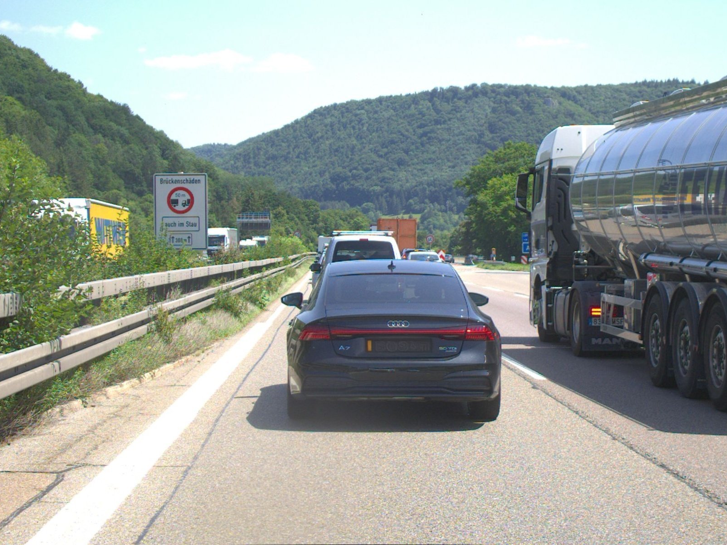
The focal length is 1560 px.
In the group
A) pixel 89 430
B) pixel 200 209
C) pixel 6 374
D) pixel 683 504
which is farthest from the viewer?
pixel 200 209

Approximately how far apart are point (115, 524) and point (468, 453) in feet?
12.2

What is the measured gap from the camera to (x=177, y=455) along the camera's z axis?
11660 mm

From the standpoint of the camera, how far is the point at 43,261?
40.7 ft

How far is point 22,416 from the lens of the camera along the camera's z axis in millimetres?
11947

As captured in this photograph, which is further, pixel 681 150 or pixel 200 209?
pixel 200 209

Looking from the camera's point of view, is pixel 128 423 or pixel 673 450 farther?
pixel 128 423

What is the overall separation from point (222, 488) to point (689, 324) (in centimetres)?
746

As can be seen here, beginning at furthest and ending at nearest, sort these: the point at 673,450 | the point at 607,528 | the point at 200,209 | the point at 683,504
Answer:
1. the point at 200,209
2. the point at 673,450
3. the point at 683,504
4. the point at 607,528

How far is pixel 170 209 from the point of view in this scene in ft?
134

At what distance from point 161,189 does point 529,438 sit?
29.0m

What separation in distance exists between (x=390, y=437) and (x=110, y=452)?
2.37 metres

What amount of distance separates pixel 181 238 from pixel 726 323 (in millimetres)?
27372

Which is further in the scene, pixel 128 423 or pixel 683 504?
pixel 128 423

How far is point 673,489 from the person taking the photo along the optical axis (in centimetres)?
1006

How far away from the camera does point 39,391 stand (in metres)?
12.0

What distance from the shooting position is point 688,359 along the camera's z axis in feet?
53.8

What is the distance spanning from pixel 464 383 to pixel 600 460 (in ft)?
4.77

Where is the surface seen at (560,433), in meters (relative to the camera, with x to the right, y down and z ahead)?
(1.67, 1.35, 13.18)

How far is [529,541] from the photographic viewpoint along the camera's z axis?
8.29 m

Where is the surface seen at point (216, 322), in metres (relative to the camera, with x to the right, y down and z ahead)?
(-2.44, 0.83, 25.93)

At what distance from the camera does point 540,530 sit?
8.58 meters

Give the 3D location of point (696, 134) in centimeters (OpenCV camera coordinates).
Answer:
(372, -153, 1741)
